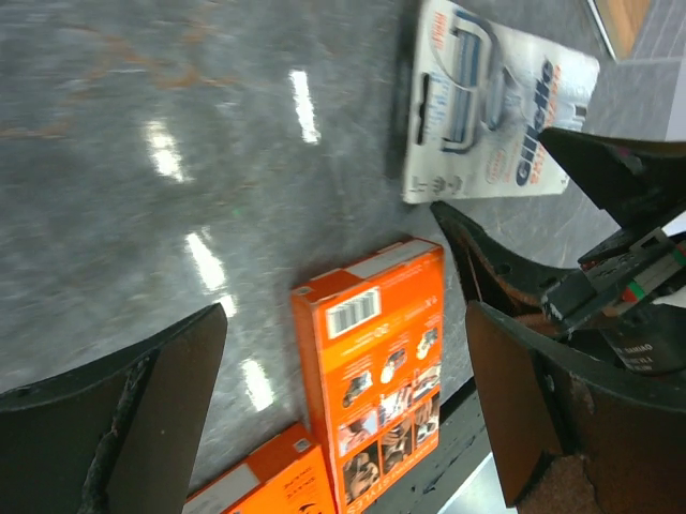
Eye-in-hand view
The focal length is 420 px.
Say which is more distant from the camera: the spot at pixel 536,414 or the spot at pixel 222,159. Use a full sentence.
Checking the spot at pixel 536,414 against the spot at pixel 222,159, the farther from the camera turns out to be the spot at pixel 222,159.
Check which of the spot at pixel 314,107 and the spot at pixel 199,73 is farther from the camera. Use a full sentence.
Between the spot at pixel 314,107 and the spot at pixel 199,73, the greater distance from the camera belongs to the spot at pixel 314,107.
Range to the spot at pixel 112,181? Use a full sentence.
The distance between the lens and the spot at pixel 112,181 is 154mm.
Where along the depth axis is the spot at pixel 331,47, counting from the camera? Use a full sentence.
The depth at the spot at pixel 331,47 is 197mm.
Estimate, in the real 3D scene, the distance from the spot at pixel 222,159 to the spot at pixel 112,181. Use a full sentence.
Taking depth into account, the spot at pixel 222,159 and the spot at pixel 112,181 are 44mm apart.
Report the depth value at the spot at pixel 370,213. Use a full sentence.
Looking through the camera, the spot at pixel 370,213 is about 245mm away.
